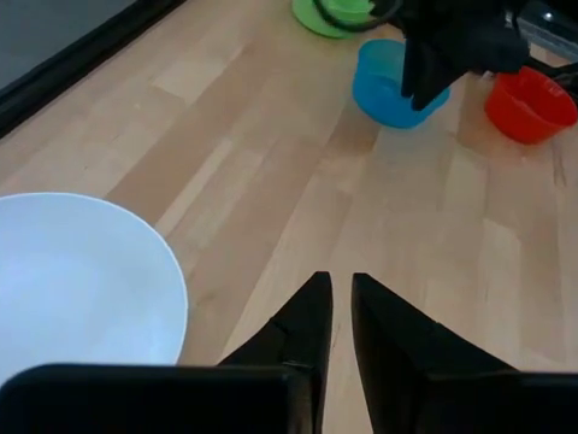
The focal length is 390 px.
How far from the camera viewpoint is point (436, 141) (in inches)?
18.67

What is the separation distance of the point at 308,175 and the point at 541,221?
0.28 metres

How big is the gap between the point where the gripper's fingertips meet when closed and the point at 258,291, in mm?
209

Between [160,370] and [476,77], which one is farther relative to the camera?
[476,77]

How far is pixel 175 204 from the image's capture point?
0.34 meters

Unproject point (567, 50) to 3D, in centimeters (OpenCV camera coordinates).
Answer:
(54.7, -32.8, 74.1)

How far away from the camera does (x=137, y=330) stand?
261mm

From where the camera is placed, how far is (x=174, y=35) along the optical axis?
1.493 feet

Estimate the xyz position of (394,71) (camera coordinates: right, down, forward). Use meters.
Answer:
(0.133, -0.182, 0.486)

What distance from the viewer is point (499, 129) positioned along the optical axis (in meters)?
0.53

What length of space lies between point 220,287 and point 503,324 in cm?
26.0

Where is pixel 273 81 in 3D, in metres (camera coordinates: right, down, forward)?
(-0.017, -0.158, 0.458)

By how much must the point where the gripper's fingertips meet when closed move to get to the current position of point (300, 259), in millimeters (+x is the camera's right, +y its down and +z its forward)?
(-4, 17, 227)

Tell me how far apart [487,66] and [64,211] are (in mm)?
328

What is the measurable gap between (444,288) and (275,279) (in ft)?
0.53

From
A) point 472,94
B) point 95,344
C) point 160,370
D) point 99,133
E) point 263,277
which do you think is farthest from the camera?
point 472,94

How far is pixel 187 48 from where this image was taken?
0.45 meters

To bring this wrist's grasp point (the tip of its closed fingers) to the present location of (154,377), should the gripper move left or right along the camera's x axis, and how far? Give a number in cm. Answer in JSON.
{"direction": "left", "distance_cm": 2.6}

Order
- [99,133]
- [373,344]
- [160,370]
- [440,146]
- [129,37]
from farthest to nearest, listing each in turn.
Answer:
[440,146]
[129,37]
[99,133]
[373,344]
[160,370]

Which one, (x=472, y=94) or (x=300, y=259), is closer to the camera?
(x=300, y=259)

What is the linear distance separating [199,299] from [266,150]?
0.17 meters

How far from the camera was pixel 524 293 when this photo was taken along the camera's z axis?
37.7cm

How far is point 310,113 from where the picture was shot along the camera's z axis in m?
0.44

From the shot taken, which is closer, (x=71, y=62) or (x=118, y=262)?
(x=118, y=262)

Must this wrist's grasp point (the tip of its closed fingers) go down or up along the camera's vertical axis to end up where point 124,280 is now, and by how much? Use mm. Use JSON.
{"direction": "down", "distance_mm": 23}

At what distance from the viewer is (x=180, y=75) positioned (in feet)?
1.38

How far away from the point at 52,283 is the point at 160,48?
289mm
